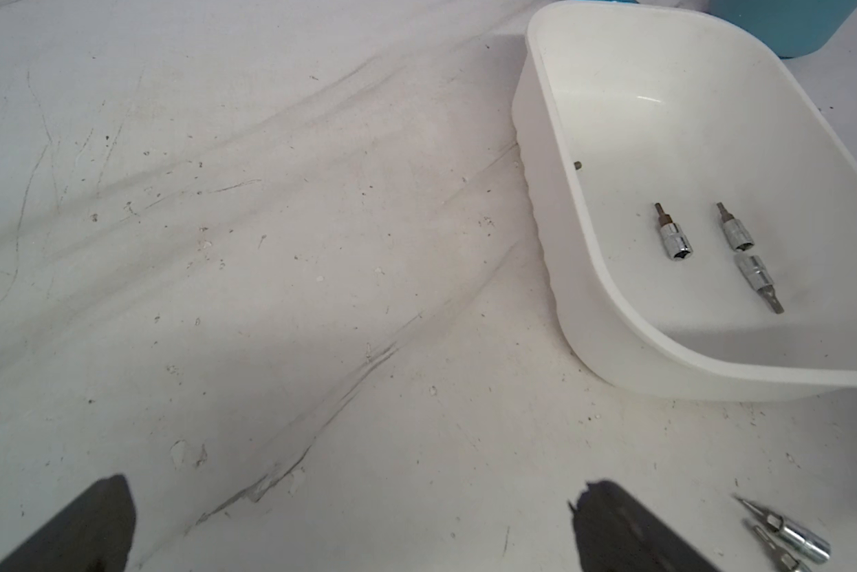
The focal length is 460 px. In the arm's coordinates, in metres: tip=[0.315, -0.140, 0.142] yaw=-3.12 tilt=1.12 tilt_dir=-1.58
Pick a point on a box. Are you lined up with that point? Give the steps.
Box: pixel (711, 380)
Spot straight below the gripper: (341, 564)
Offset right in the picture ≈ 0.149 m
Offset up in the picture ≈ 0.055 m
Picture right, in the arm's axes = (cos(yaw), sin(yaw)) = (cos(-3.12), sin(-3.12)) = (-1.000, -0.022)
Picture up, in the arm's axes = (-sin(yaw), cos(yaw)) = (0.022, -1.000)
Move = offset right × picture right + offset up × picture up = 0.149 × (-1.000, -0.022) + 0.055 × (0.022, -1.000) = (-0.148, -0.058) m
Goal = tip + move = (0.315, -0.140) + (-0.148, -0.058) = (0.167, -0.198) m
Length of the move = √((-0.148)² + (-0.058)²) = 0.159 m
Lined up (within 0.02 m)? 0.159 ≥ 0.02, so no
